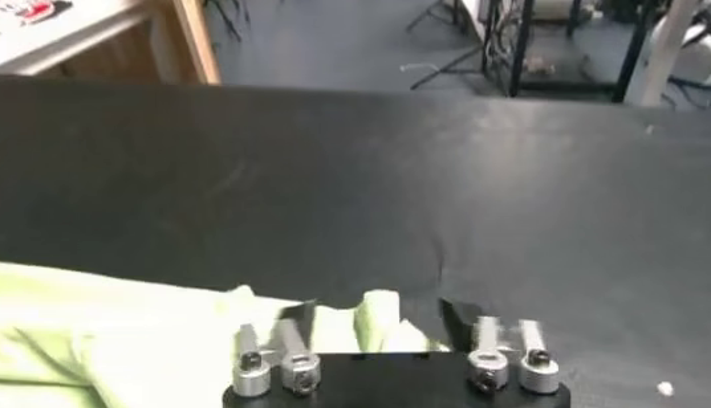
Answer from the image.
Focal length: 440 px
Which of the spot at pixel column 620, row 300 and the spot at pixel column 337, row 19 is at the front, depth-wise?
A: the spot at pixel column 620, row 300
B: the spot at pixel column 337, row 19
A
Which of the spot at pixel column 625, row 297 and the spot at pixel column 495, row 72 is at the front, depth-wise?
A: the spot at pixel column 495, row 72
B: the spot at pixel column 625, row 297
B
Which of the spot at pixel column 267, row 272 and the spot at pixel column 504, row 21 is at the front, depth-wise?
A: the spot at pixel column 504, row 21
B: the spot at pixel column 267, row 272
B
